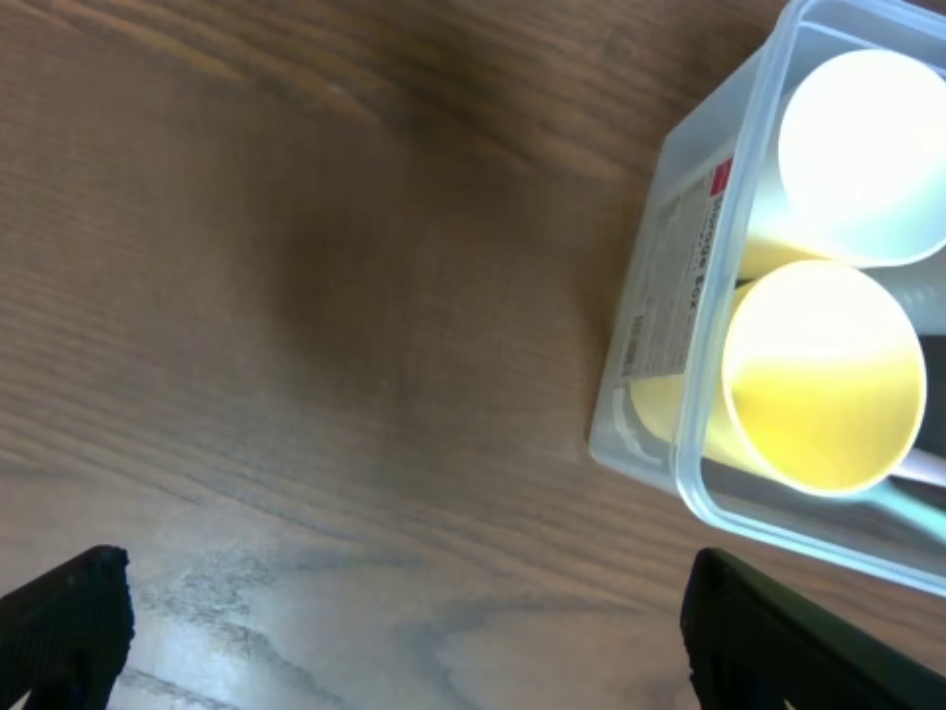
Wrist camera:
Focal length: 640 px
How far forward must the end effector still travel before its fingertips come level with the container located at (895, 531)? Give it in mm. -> Projected onto the approach axis, the distance from the fingertips to the container located at (895, 531) comes to 168 mm.
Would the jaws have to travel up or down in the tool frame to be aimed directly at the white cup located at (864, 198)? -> For pointing at the white cup located at (864, 198), the required vertical shift in the gripper's own frame is up.
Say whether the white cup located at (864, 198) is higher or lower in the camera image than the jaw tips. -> In the camera image, the white cup located at (864, 198) appears higher than the jaw tips.
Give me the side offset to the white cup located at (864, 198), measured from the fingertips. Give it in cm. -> The lateral offset of the white cup located at (864, 198) from the gripper fingertips is 16.2 cm right.
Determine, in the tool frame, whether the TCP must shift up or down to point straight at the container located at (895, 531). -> To aim directly at the container located at (895, 531), the end effector must shift, in its own frame, down.
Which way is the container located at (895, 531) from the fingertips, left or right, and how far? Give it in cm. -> In the left-right direction, the container located at (895, 531) is displaced from the claw by 24.1 cm right.
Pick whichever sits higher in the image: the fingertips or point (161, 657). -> The fingertips are higher in the image.
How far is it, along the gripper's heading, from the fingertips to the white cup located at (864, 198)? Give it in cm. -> The along-axis distance from the fingertips to the white cup located at (864, 198) works out to 15.2 cm.
